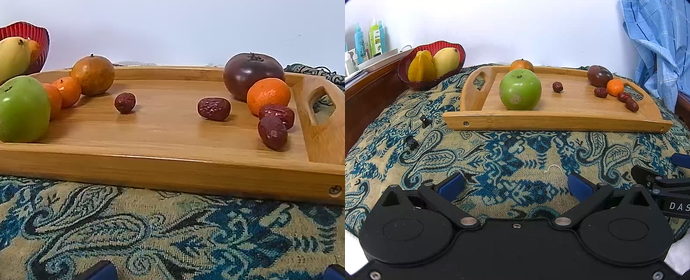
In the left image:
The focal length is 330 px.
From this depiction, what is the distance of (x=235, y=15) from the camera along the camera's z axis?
618 millimetres

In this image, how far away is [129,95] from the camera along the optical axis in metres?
0.32

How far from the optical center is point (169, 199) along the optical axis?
198 millimetres

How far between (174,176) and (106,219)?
1.89 inches

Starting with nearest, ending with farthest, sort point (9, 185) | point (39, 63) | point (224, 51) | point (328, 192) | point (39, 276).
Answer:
point (39, 276), point (328, 192), point (9, 185), point (39, 63), point (224, 51)

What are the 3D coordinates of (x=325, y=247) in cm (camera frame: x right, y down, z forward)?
(8.0, 5.6, 15.4)

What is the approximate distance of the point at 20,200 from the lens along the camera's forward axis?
21.2cm

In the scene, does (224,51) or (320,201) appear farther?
(224,51)

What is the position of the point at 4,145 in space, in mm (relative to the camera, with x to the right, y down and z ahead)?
(-129, 0, 231)

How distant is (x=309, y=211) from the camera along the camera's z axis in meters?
0.18

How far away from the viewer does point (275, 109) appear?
0.855 feet

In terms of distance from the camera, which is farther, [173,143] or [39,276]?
[173,143]

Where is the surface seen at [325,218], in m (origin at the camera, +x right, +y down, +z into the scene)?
(0.089, 0.044, 0.173)

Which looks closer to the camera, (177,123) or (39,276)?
(39,276)

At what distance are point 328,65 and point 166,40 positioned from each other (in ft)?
1.10

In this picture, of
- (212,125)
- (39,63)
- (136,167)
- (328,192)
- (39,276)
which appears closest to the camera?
(39,276)

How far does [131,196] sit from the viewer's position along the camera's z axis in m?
0.20

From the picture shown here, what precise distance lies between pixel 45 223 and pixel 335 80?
0.46m

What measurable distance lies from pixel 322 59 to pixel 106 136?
511 millimetres

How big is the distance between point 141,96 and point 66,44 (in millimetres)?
445

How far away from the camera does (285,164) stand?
0.18m

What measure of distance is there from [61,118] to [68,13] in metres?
0.47

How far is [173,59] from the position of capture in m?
0.68
